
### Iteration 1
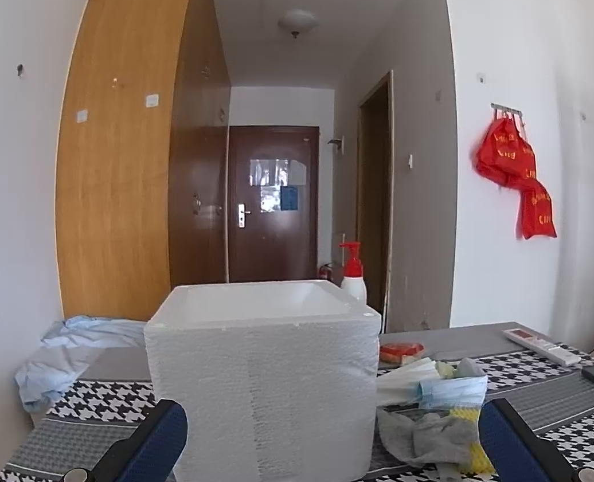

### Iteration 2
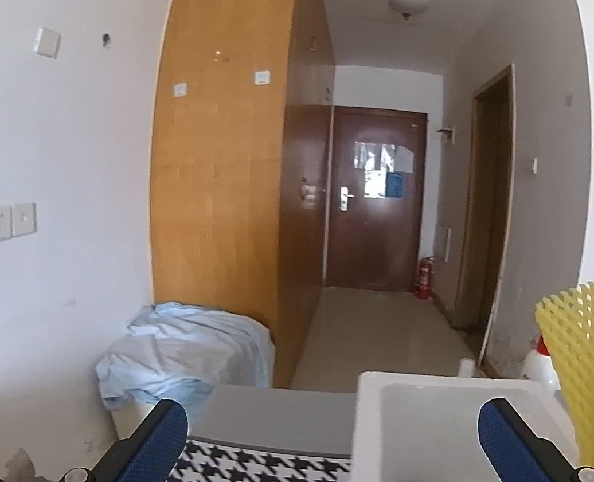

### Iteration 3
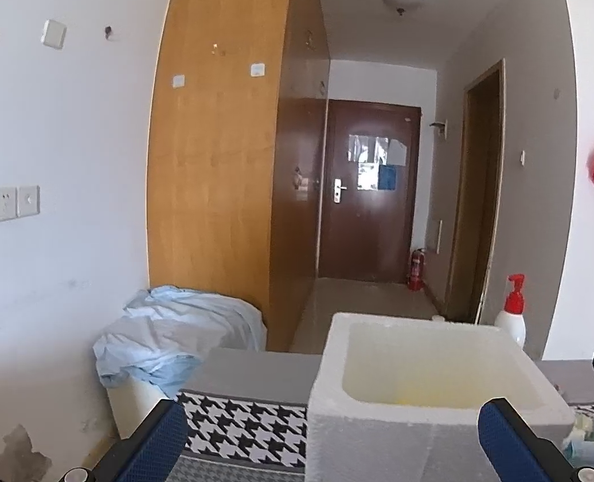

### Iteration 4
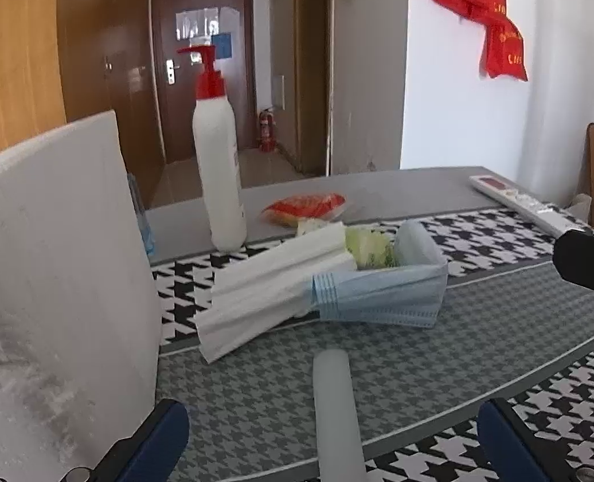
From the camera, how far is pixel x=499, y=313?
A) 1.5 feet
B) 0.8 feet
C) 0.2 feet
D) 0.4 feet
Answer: B)
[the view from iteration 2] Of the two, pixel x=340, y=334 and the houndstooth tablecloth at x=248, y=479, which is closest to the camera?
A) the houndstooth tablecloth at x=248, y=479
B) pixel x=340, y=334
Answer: A)
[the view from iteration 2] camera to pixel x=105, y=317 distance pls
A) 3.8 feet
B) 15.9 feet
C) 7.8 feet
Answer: A)
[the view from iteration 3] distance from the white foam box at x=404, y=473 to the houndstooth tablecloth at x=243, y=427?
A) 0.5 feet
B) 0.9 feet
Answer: B)
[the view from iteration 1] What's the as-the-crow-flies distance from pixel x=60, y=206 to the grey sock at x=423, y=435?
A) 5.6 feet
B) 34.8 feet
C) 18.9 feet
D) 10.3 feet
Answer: A)
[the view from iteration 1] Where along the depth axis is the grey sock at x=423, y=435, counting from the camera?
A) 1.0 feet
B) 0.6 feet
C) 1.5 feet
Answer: A)
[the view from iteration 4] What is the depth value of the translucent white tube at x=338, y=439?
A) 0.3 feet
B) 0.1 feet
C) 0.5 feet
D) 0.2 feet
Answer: C)
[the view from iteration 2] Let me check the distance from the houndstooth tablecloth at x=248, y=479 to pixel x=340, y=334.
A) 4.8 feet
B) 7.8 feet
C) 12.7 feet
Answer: B)
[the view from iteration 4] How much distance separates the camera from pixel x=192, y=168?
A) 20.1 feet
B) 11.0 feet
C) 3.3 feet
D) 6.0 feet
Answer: B)
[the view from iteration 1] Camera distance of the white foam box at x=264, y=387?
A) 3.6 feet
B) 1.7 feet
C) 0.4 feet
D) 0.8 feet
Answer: D)
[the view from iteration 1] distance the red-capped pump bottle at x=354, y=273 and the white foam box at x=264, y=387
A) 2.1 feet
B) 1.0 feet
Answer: B)
